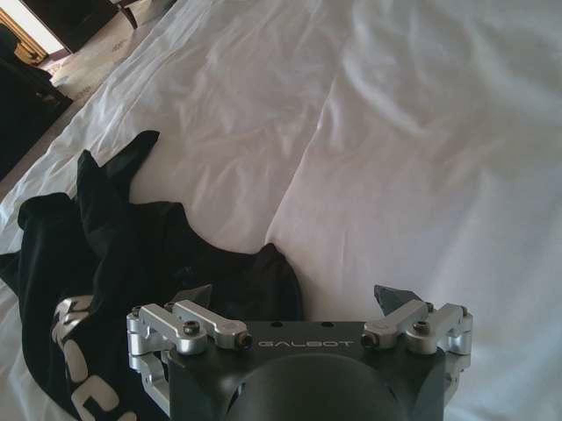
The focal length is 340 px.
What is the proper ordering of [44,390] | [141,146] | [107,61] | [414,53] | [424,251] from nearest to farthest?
[424,251] < [44,390] < [414,53] < [141,146] < [107,61]

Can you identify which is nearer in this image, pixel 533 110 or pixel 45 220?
pixel 533 110

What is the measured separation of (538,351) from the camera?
0.188 metres

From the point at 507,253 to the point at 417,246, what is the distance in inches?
2.22

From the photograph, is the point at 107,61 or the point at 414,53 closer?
the point at 414,53

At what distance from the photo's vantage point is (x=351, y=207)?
31.6cm

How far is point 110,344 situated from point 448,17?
0.505 metres

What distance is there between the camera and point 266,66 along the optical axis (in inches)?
20.60

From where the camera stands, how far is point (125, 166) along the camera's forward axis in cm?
51.0

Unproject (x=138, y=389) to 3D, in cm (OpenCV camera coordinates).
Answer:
(-11.2, 14.4, 27.8)

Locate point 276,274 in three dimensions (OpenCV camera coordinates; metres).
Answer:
(0.000, 0.053, 0.300)

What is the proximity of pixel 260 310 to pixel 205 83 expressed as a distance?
1.455 ft

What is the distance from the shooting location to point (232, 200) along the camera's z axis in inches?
15.83

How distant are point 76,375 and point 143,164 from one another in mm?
324

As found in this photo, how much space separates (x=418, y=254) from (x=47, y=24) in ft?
15.985

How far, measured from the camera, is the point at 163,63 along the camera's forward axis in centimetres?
70.3

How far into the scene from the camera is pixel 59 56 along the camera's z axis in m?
4.098

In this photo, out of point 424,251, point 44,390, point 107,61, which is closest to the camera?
point 424,251

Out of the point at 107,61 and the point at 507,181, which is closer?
the point at 507,181

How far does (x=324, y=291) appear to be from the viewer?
0.925 feet

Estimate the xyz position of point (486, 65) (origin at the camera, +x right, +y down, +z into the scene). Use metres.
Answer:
(0.212, -0.150, 0.344)

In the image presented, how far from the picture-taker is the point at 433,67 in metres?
0.376

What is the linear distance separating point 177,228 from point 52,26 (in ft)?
15.232
